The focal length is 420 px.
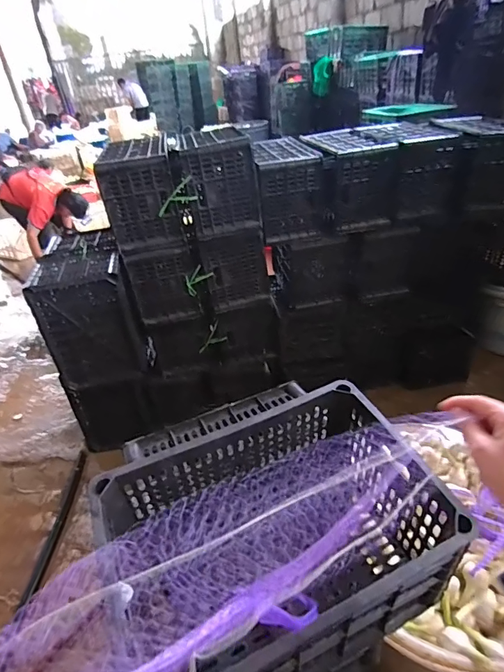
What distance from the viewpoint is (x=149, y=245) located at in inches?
55.33

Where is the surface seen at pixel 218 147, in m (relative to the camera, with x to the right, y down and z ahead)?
(-0.103, -0.578, 1.282)

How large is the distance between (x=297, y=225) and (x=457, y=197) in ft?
2.063

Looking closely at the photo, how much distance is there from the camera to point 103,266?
1.402 metres

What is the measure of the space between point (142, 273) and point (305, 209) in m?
0.612

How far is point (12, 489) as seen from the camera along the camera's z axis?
1.817 meters

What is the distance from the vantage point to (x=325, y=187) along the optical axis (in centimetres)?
146.1

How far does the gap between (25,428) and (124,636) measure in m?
2.058

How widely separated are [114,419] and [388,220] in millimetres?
1362

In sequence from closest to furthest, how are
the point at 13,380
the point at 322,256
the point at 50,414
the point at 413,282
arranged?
1. the point at 322,256
2. the point at 413,282
3. the point at 50,414
4. the point at 13,380

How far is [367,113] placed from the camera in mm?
2178

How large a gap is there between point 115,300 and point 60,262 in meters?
0.252

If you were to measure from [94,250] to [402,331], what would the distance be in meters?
1.339

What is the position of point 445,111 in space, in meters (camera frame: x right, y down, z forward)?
(0.924, -1.073, 2.004)

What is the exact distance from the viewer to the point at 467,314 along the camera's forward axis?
5.925 feet

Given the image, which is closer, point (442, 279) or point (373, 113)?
point (442, 279)

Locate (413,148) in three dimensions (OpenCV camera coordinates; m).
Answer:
(0.562, -0.652, 1.457)

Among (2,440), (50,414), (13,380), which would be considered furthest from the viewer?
(13,380)

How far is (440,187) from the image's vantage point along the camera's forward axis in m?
1.533

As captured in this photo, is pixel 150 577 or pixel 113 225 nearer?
pixel 150 577

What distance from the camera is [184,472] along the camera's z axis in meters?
0.646

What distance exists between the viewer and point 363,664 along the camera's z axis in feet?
2.375

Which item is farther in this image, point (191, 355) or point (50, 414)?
point (50, 414)
